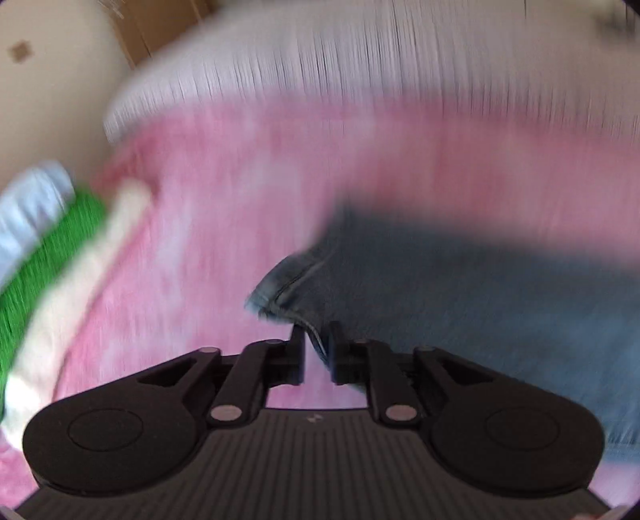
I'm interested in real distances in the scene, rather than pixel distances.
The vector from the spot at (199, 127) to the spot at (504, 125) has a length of 38.1 centimetres.
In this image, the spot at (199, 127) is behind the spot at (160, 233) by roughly 10.7 centimetres.
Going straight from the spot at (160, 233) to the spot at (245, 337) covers 14.4 centimetres.
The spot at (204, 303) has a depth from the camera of 19.9 centimetres.
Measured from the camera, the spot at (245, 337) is 17.9 centimetres away.
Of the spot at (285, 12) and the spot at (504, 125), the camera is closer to the spot at (504, 125).
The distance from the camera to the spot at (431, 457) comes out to 4.5 centimetres.
